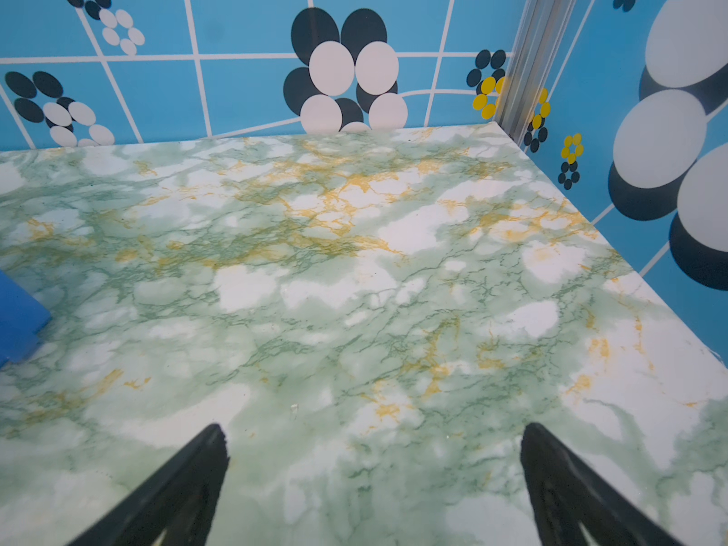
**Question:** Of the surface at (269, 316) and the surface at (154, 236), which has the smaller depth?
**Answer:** The surface at (269, 316), I think.

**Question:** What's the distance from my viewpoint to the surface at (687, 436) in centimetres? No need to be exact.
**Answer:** 17 cm from the camera.

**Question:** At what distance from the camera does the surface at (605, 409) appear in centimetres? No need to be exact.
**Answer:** About 18 cm.

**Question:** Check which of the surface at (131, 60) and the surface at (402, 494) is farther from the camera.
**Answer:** the surface at (131, 60)

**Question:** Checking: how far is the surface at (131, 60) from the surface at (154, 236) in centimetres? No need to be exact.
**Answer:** Close to 22 cm.

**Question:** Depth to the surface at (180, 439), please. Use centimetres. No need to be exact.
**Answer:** Approximately 16 cm.

